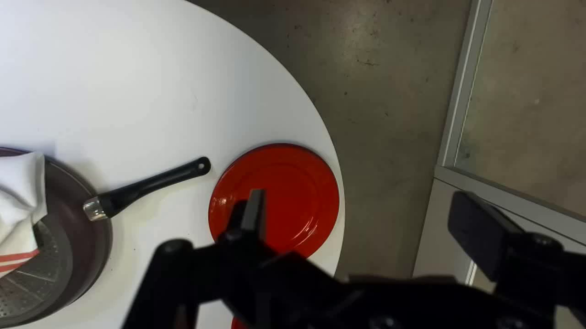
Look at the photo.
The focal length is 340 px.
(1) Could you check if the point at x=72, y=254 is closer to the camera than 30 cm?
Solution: no
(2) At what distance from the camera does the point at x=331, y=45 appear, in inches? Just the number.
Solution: 51
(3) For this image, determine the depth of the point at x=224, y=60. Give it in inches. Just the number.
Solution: 22
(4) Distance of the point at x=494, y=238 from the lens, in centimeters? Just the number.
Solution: 13
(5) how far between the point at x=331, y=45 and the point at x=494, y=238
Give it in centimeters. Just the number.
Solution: 126
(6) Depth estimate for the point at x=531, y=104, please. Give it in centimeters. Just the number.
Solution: 182
